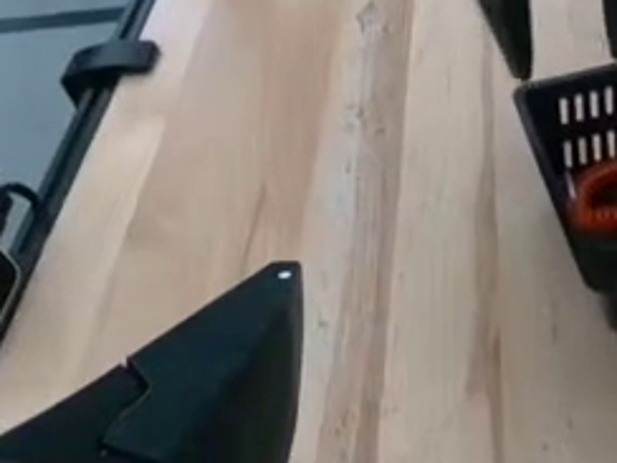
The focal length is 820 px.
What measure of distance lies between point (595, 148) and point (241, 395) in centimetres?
32.2

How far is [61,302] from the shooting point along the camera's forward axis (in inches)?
16.17

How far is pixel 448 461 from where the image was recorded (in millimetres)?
310

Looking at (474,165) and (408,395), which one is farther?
(474,165)

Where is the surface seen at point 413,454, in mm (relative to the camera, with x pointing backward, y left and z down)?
(-316, -41, 83)

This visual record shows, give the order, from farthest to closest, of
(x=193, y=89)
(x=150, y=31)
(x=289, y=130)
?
(x=150, y=31)
(x=193, y=89)
(x=289, y=130)

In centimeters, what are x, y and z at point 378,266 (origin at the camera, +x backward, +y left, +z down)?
(-37.6, -3.3, 1.6)

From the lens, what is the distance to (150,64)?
1.706 ft

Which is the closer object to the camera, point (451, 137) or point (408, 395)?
point (408, 395)

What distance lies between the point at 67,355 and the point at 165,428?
34.0 centimetres

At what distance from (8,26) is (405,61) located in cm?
202.3

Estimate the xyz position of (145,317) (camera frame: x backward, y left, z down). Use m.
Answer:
(-0.392, 0.074, 0.039)

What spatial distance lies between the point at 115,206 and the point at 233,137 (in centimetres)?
7.3

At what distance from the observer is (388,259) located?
1.236 feet

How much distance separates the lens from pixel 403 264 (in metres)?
0.37

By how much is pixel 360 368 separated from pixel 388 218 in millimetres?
80

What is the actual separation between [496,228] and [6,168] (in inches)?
65.00

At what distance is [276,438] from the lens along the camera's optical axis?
3.67 inches

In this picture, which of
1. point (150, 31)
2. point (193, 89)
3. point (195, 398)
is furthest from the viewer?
point (150, 31)

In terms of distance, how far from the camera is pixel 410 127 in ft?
1.40

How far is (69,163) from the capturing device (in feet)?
1.57

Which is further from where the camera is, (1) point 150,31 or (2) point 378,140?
(1) point 150,31

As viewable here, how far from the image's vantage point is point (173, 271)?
0.41m
